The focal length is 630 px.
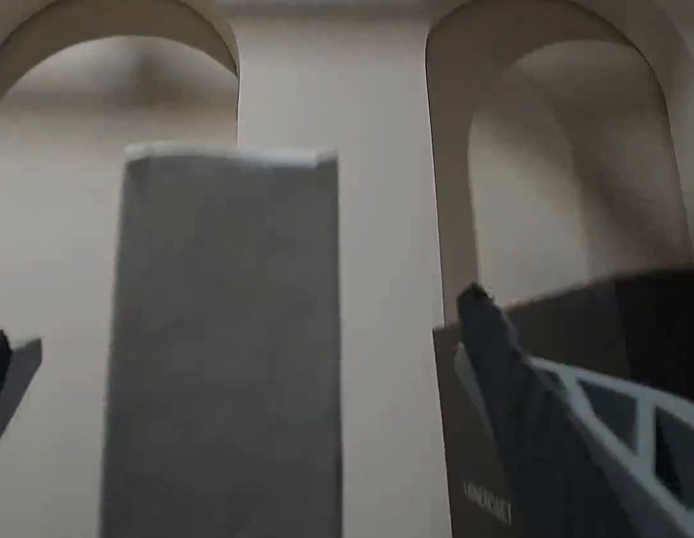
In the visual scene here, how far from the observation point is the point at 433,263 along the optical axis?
1.539 meters

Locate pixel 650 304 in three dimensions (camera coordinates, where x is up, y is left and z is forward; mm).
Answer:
(-7, -59, 126)

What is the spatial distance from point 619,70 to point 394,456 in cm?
133.8

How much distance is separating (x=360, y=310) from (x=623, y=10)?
4.082ft

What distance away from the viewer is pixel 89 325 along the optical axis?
1.594 meters

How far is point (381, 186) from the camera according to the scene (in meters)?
1.559

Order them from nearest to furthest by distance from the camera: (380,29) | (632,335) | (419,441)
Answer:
1. (632,335)
2. (419,441)
3. (380,29)

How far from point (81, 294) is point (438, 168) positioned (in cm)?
104.8

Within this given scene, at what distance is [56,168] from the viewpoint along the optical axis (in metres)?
1.652

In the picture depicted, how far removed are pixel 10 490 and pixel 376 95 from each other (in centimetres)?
137.9

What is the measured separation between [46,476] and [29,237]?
24.75 inches

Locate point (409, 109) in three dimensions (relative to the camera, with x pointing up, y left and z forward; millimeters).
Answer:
(399, -170, 1604)

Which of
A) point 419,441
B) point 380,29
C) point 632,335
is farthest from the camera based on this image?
point 380,29

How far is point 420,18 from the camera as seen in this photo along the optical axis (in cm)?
165.7

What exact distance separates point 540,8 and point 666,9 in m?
0.366

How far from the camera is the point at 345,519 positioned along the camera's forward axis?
1419 mm

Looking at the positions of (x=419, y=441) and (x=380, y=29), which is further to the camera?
(x=380, y=29)

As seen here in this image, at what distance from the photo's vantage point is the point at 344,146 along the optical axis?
5.136 feet

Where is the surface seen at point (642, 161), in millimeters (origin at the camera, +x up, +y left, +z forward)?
(300, -873, 1871)

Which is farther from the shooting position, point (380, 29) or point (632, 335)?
point (380, 29)

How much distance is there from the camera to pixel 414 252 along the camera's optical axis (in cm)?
153.8

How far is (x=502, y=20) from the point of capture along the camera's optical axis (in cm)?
190.1
